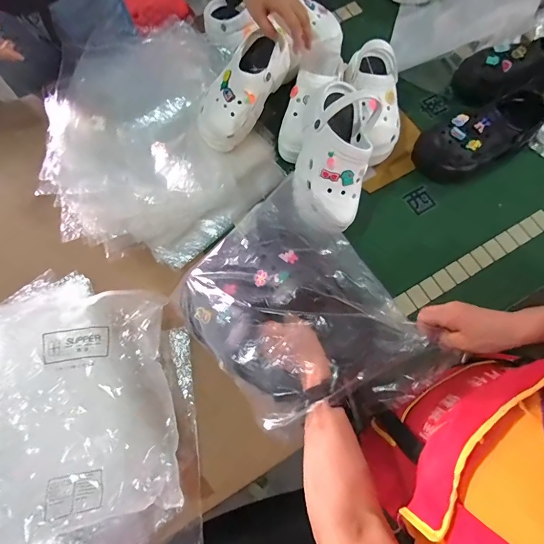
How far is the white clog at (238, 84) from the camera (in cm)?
67.4
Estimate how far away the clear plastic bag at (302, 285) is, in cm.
51.1
